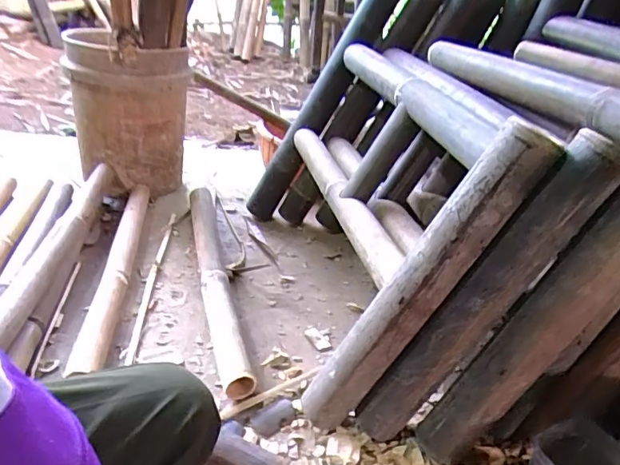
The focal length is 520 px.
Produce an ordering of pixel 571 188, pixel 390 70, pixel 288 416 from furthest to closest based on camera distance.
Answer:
pixel 390 70, pixel 288 416, pixel 571 188

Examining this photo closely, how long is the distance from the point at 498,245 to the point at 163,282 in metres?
0.646

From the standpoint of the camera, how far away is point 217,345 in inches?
34.03

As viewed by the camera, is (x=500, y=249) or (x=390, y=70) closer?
(x=500, y=249)

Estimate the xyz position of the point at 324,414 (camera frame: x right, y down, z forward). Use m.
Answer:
(0.021, 0.261, 0.745)

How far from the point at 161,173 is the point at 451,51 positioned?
2.356 feet

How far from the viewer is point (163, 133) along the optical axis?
1158mm

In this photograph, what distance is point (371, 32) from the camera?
1.057 m

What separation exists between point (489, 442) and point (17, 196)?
112.2 centimetres

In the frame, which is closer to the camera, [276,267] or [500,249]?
[500,249]

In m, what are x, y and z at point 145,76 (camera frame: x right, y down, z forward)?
(-0.357, -0.338, 1.121)

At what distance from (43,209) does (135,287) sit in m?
0.330

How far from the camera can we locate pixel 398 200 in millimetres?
925

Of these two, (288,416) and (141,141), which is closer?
(288,416)

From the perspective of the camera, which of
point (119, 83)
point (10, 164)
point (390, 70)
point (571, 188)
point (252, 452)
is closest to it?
point (571, 188)

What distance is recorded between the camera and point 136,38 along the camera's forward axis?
1034mm

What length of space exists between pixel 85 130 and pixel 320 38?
6.261 ft

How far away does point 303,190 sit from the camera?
3.900 feet

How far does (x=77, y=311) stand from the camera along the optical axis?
91.6cm

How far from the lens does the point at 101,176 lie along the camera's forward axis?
1241mm

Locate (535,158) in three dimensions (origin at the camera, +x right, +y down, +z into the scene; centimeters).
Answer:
(25.6, -8.4, 58.7)

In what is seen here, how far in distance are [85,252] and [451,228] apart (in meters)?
0.787

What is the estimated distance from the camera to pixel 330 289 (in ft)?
3.450
